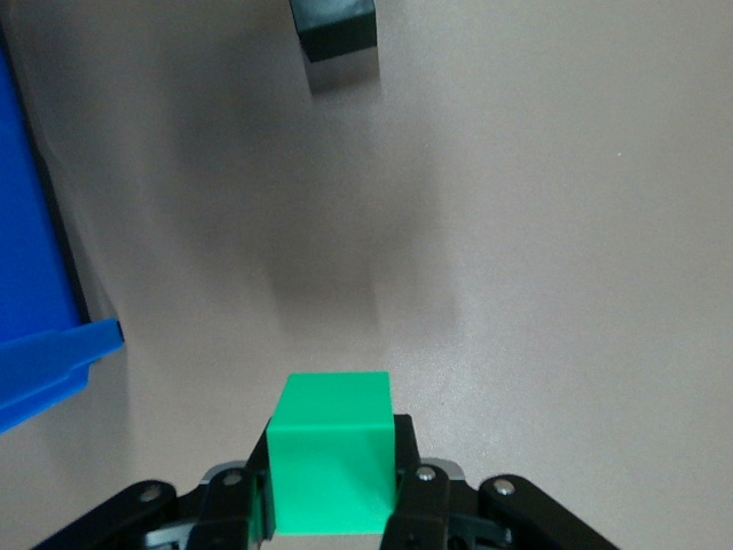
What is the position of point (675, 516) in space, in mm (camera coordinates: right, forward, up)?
(163, 234, -128)

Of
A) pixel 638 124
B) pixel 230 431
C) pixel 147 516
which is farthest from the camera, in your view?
pixel 230 431

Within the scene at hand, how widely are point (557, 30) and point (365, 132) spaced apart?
0.106m

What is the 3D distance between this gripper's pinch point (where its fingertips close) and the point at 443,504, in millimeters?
69

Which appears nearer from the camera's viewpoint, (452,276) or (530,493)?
(530,493)

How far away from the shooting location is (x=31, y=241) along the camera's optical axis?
0.690ft

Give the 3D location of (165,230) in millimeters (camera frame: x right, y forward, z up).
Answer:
(-108, 233, 24)

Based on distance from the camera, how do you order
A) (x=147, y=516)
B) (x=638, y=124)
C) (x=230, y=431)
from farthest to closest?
(x=230, y=431), (x=638, y=124), (x=147, y=516)

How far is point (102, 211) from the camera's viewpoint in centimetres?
23.3

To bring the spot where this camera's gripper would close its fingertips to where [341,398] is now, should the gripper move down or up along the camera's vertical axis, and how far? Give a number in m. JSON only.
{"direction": "up", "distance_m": 0.023}

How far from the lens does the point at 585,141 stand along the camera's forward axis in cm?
21.9

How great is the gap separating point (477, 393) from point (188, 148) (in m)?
0.198

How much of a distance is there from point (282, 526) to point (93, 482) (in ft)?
0.612

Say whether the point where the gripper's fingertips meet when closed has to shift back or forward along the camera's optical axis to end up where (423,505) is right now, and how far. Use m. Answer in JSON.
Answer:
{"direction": "back", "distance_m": 0.065}

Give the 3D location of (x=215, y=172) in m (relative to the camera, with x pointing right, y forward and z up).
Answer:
(-0.079, 0.229, 0.054)

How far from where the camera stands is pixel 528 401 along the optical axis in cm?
23.2

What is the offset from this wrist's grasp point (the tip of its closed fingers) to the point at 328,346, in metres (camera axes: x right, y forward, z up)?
(-0.011, 0.071, 0.023)

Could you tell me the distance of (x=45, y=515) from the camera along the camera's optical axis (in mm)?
250

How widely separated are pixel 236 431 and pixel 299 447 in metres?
0.138

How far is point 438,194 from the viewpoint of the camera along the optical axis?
0.225 meters

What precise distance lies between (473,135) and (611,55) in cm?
7.6

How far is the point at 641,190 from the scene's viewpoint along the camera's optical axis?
0.722 feet

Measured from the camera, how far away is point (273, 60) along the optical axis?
223 millimetres

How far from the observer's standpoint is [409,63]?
0.721 ft

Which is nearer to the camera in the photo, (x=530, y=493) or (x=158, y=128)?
(x=530, y=493)

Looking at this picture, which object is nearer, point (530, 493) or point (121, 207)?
point (530, 493)

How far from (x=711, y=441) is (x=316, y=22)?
282 mm
